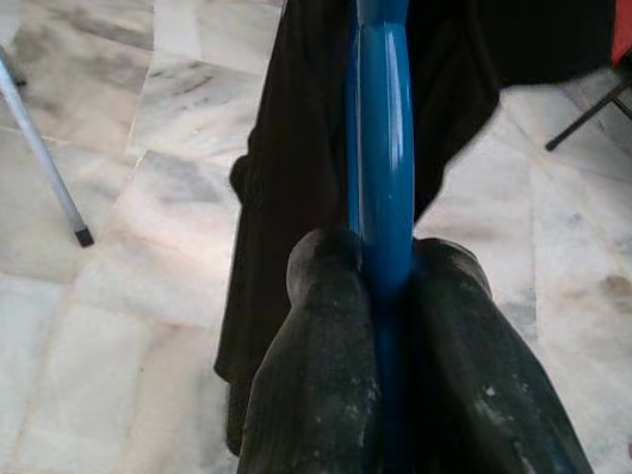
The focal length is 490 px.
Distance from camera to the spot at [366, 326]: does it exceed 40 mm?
yes
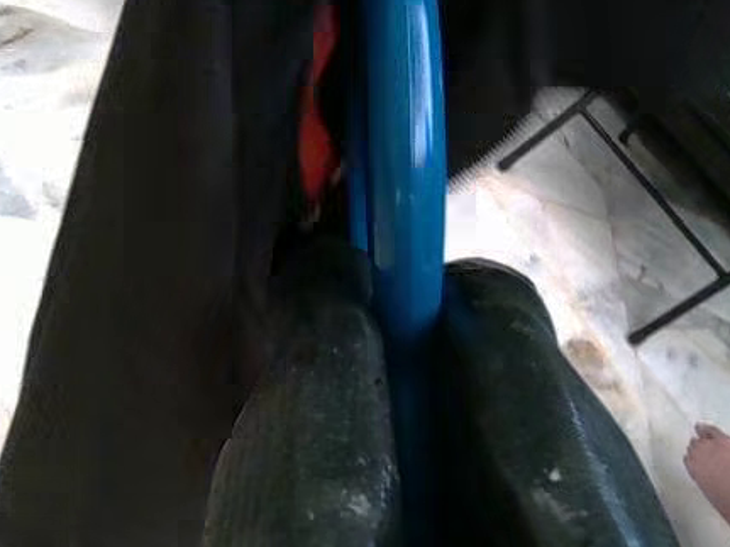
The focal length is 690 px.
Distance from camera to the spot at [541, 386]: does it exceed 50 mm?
yes
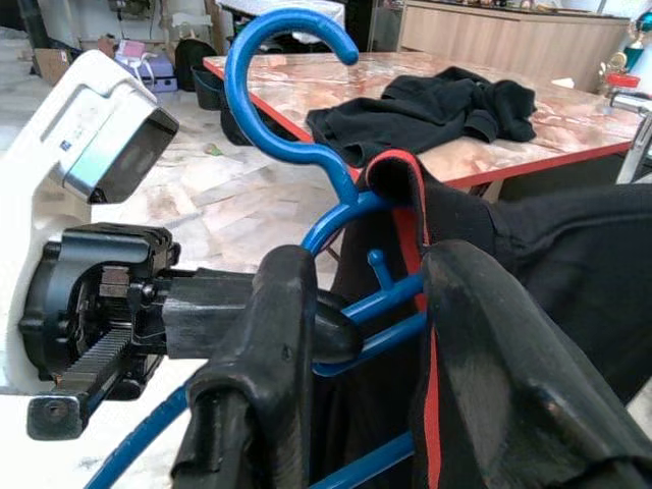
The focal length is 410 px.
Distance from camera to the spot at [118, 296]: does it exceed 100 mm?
yes
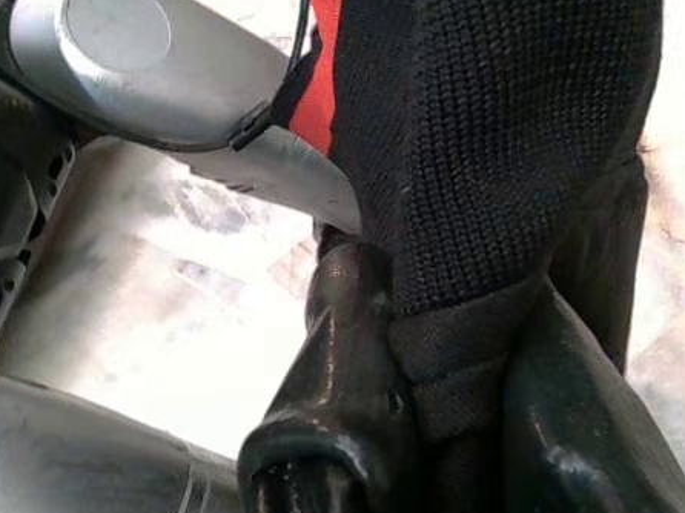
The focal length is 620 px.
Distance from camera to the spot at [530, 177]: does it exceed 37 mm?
yes
